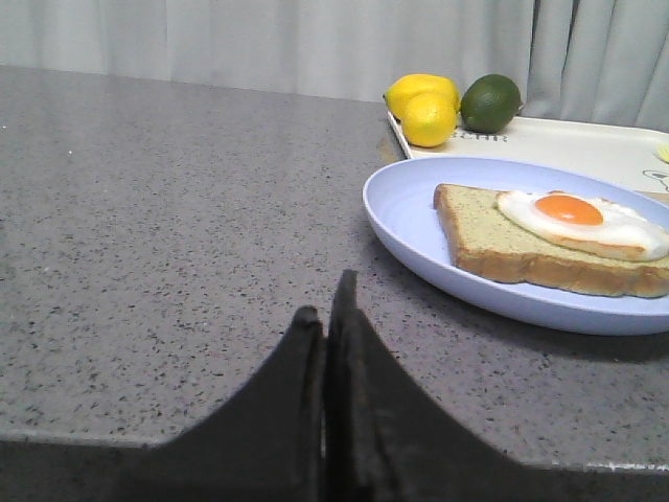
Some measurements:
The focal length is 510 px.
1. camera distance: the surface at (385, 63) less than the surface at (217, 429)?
No.
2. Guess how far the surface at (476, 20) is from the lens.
About 28.4 inches.
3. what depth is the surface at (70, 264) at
About 11.2 inches.
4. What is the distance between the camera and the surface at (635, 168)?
About 22.2 inches.
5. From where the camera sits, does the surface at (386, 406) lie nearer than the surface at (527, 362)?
Yes.
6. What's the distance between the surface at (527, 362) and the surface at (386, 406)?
About 7.5 inches.
